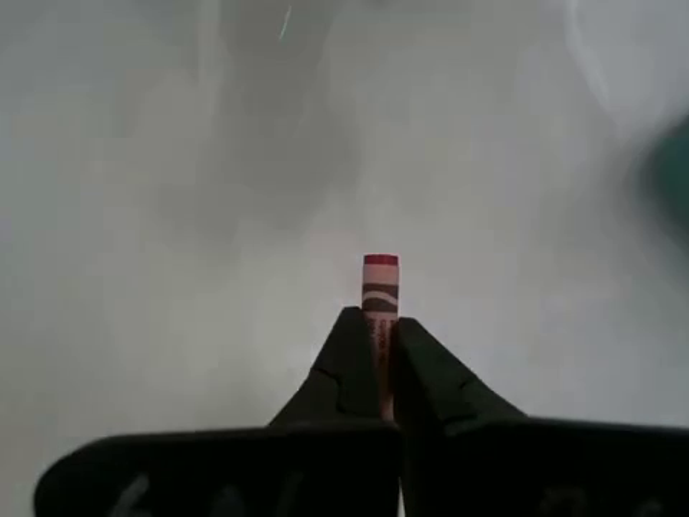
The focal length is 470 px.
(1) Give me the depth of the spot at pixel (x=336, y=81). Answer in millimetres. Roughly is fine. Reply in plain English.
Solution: It's about 256 millimetres away.
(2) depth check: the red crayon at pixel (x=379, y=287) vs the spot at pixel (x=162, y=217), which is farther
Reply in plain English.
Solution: That would be the spot at pixel (x=162, y=217).
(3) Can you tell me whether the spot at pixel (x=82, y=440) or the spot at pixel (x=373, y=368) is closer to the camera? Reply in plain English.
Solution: The spot at pixel (x=373, y=368) is nearer the lens.
